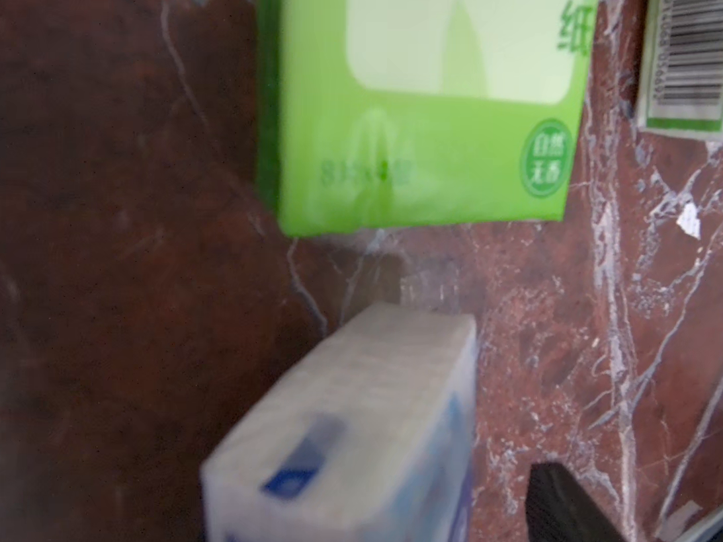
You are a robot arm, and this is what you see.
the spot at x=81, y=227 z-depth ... 7.6 cm
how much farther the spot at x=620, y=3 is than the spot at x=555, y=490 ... 2.1 cm
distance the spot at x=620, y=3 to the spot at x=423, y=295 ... 8.6 cm
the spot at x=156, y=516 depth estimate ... 9.6 cm
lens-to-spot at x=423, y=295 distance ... 10.6 cm
